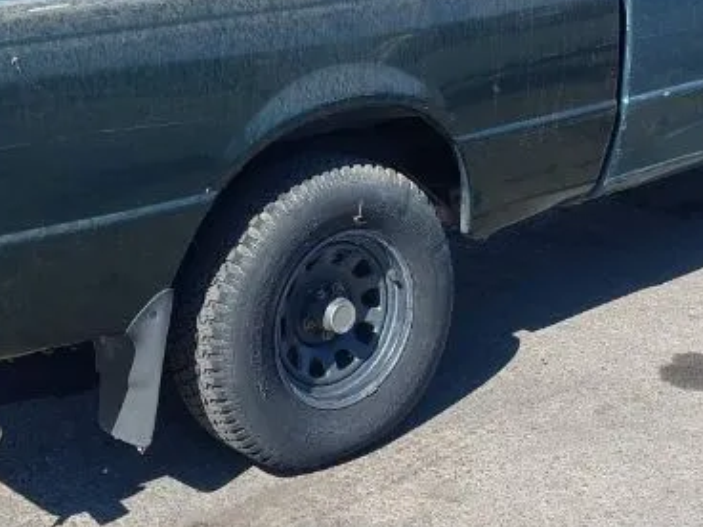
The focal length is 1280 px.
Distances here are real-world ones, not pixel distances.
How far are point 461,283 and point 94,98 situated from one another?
239 centimetres

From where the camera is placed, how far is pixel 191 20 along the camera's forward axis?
2.97 meters

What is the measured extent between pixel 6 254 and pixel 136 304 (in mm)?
382

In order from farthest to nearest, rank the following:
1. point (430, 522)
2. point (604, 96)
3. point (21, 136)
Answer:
1. point (604, 96)
2. point (430, 522)
3. point (21, 136)

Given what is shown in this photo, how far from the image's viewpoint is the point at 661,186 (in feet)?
20.0

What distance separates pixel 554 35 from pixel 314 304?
41.8 inches

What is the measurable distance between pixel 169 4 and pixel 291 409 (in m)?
1.13

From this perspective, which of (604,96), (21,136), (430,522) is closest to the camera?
(21,136)

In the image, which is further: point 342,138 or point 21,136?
point 342,138

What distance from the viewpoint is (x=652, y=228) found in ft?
18.1

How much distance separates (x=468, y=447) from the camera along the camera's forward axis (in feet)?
12.2

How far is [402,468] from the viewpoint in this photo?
142 inches

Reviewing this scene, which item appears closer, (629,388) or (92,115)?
(92,115)

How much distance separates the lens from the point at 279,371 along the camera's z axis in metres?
3.41

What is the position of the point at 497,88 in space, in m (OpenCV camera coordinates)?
(0.42, -0.50, 3.63)

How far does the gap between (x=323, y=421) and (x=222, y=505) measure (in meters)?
0.35

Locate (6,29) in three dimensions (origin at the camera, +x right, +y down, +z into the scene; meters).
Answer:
(-0.74, -0.50, 2.72)

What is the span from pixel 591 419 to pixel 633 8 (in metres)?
1.25

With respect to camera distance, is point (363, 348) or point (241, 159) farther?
point (363, 348)

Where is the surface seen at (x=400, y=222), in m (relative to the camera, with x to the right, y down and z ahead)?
(0.13, -0.11, 3.53)

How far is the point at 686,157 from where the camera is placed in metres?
4.33

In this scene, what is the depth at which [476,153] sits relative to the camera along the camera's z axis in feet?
12.0

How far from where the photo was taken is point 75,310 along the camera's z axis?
9.81 feet
